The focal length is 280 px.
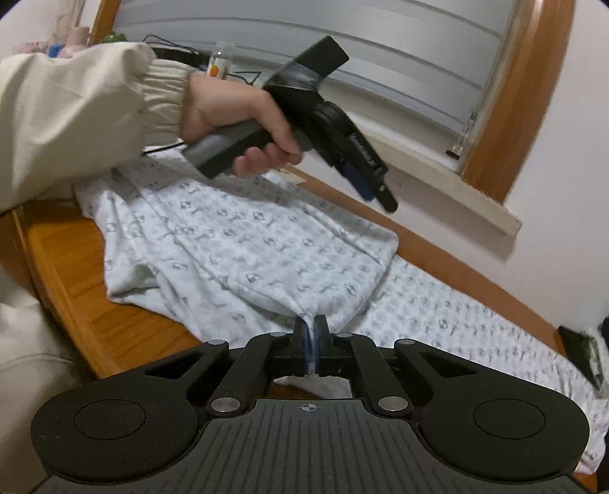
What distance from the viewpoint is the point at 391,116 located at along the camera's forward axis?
46.0 centimetres

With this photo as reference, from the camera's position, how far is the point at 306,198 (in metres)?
0.344

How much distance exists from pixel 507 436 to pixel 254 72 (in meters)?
0.671

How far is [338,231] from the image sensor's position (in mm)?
286

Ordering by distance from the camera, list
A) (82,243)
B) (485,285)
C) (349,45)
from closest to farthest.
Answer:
(82,243), (485,285), (349,45)

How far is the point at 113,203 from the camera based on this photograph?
196 millimetres

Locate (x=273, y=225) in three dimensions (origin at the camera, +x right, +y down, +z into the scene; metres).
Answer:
(-0.035, -0.030, 0.265)

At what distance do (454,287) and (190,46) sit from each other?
83.8cm

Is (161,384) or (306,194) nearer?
(161,384)

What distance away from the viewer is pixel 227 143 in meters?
0.227

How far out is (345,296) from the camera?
0.202 metres

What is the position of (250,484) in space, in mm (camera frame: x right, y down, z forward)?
(-9, 36, 33)

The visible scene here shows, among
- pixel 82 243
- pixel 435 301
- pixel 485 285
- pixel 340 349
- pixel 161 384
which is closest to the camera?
pixel 161 384

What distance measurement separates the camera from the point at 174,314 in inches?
6.28

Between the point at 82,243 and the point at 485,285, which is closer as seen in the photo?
the point at 82,243

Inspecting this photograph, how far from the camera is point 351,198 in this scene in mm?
447

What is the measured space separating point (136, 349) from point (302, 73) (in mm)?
239

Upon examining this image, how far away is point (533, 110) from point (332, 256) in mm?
348

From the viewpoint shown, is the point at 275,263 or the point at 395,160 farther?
the point at 395,160

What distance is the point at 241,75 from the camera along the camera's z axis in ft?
1.715

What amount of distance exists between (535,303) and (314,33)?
636 millimetres

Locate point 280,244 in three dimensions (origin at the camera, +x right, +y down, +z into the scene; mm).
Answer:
(-25, -10, 242)

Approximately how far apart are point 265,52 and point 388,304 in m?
0.575
